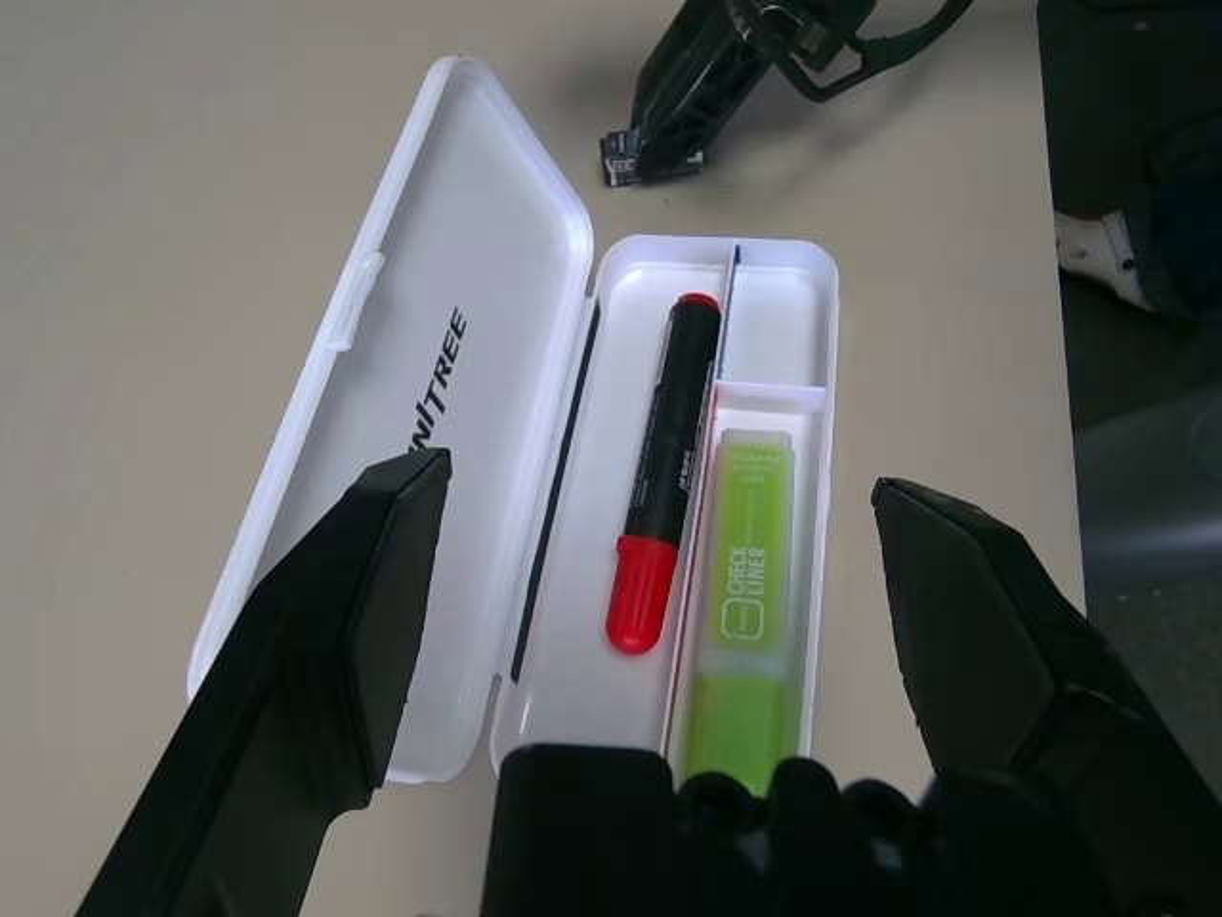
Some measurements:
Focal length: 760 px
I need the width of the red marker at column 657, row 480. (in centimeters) 1.7 centimeters
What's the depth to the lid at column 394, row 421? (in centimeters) 20.0 centimeters
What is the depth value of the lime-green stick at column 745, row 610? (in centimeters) 21.7 centimeters
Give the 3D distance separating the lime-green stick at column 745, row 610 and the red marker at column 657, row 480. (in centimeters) 4.8 centimeters
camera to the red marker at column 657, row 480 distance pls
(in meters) 0.237 meters
